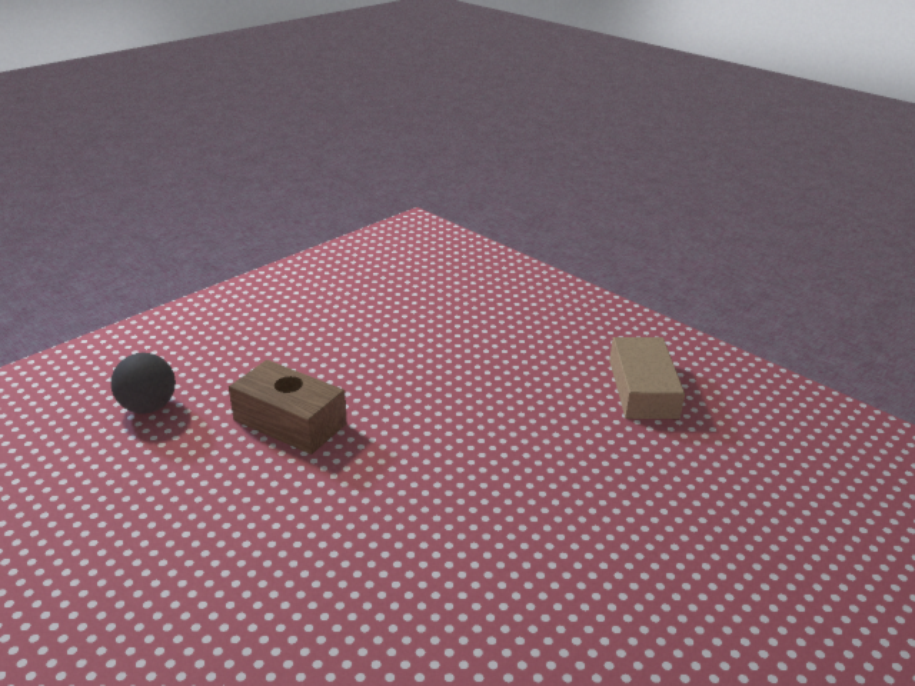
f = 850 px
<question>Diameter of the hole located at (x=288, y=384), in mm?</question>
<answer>20</answer>
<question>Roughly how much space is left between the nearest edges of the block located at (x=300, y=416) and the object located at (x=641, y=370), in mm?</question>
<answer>198</answer>
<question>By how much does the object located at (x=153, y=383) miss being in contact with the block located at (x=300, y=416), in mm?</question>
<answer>43</answer>
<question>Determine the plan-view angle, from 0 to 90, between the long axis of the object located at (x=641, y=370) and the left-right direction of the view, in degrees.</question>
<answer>90</answer>
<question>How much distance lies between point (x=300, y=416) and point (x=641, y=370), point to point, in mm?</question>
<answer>245</answer>
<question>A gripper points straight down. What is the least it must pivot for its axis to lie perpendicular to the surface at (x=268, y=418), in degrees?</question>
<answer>90</answer>
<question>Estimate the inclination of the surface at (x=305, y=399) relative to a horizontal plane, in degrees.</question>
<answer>0</answer>
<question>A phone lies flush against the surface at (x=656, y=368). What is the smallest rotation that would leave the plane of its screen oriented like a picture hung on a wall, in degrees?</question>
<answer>90</answer>
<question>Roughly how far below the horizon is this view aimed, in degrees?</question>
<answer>33</answer>
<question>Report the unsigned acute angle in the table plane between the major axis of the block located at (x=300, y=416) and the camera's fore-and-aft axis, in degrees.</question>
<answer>60</answer>
